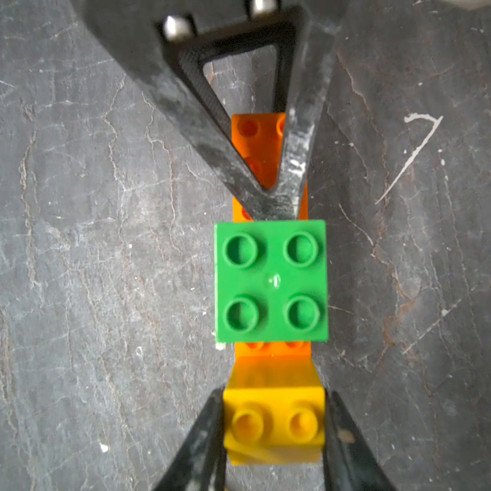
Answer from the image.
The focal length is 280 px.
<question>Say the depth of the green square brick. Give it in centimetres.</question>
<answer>about 8.4 cm</answer>
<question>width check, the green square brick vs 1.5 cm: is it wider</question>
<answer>yes</answer>
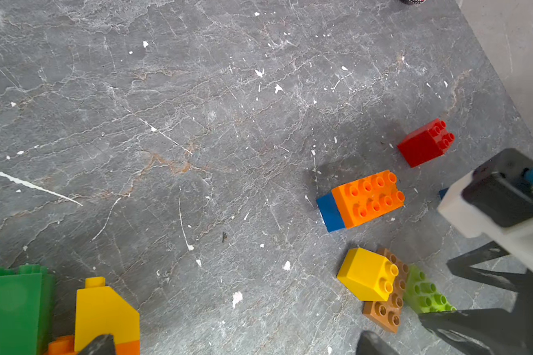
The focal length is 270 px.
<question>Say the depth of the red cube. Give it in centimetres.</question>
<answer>about 30.1 cm</answer>
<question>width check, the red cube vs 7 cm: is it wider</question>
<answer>no</answer>
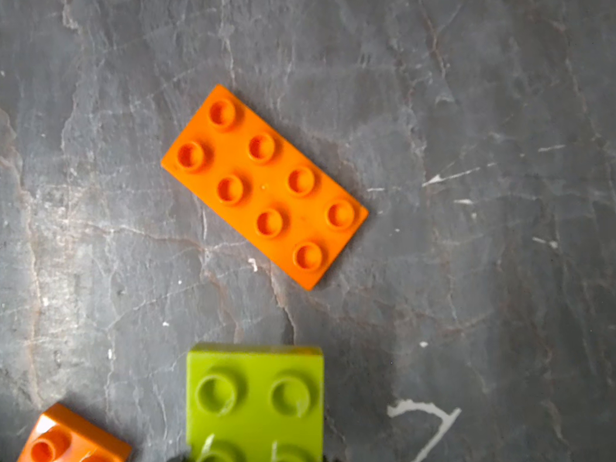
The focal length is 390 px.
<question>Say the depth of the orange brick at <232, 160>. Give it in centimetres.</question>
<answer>about 12.7 cm</answer>
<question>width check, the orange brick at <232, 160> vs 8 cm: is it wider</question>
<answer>no</answer>
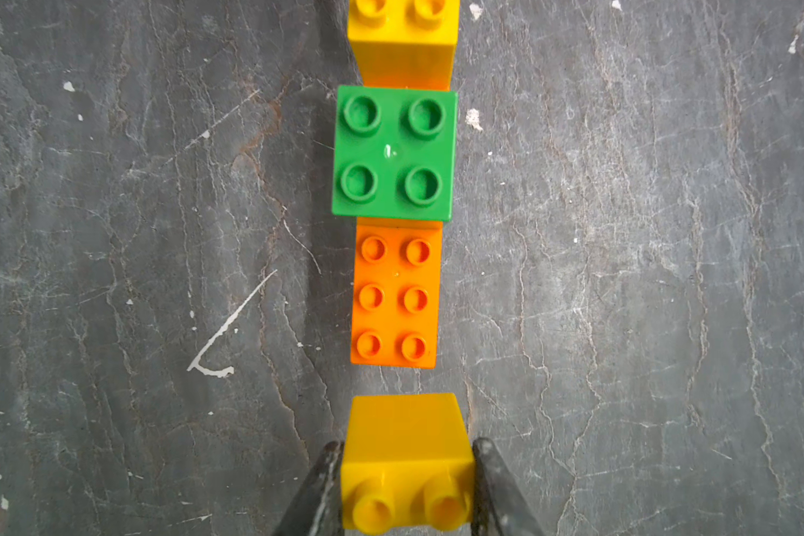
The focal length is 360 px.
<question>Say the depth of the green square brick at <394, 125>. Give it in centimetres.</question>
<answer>about 10.7 cm</answer>
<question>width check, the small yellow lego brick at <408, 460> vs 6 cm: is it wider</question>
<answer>no</answer>
